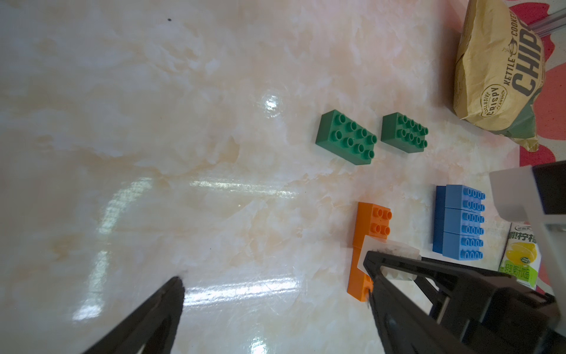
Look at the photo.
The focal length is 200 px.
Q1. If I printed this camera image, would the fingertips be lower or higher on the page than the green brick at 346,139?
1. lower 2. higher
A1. 1.

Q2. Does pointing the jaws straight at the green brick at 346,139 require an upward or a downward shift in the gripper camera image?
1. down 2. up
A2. 2.

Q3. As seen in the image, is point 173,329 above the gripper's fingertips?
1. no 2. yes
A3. 1.

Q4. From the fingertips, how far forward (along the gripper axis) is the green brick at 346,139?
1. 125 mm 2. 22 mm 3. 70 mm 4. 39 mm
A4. 1.

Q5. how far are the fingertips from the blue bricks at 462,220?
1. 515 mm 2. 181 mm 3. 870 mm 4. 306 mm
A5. 4.

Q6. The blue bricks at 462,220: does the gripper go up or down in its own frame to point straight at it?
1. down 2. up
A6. 1.

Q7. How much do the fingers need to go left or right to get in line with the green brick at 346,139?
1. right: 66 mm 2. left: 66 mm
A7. 1.

